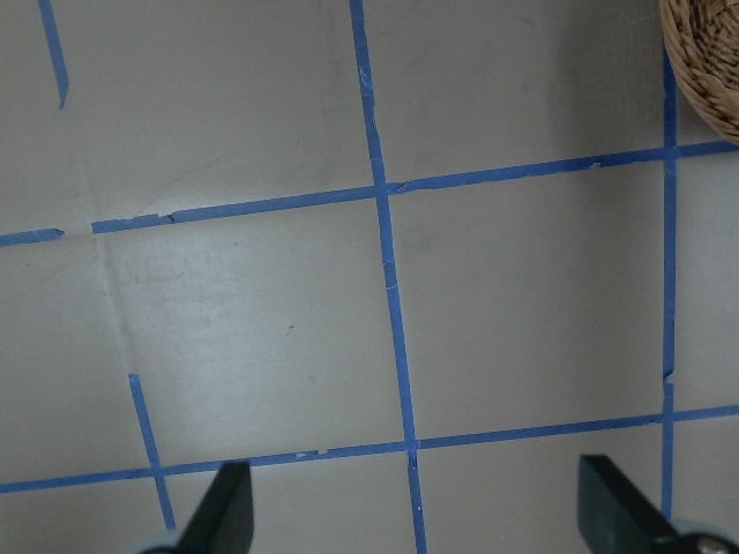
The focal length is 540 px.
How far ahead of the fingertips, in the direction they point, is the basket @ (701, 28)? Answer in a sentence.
The forward distance from the fingertips along the gripper's pointing direction to the basket @ (701, 28) is 260mm.

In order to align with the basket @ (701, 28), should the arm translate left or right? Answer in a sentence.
To center on the basket @ (701, 28), the arm must translate right.

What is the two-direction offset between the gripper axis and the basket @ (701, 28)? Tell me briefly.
Move 230mm to the right and 218mm up.

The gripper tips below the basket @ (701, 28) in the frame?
Yes.

